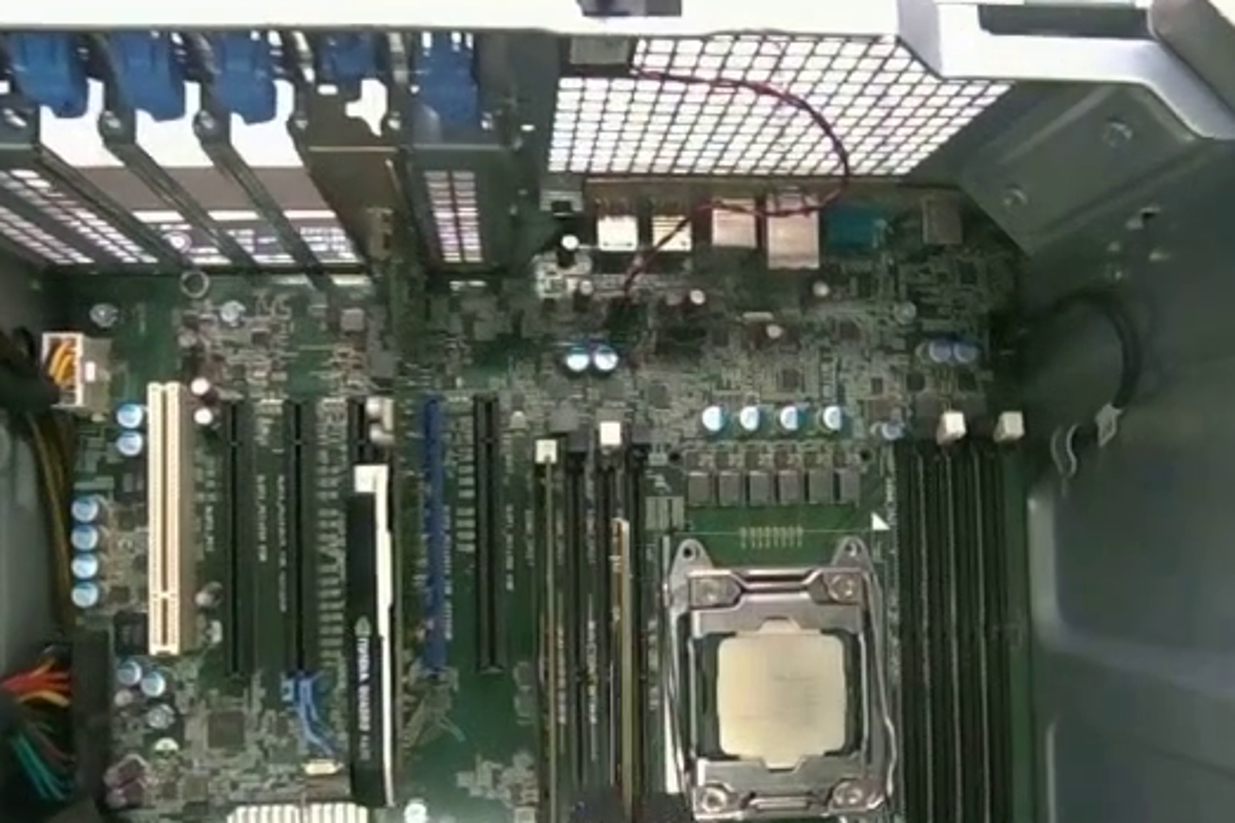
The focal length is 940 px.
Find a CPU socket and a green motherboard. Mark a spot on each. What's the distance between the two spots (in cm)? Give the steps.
CPU socket: at (779, 722), depth ~ 31.0 cm
Green motherboard: at (576, 426), depth ~ 31.0 cm
Offset across the image ~ 11.9 cm
Depth offset = 31.0 - 31.0 = 0.0 cm
Total distance = sqrt(offset across the image**2 + depth offset**2) = sqrt(11.9**2 + 0.0**2) = 11.9 cm
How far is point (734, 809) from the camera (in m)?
0.31
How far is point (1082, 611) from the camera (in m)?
0.30
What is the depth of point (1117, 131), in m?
0.21
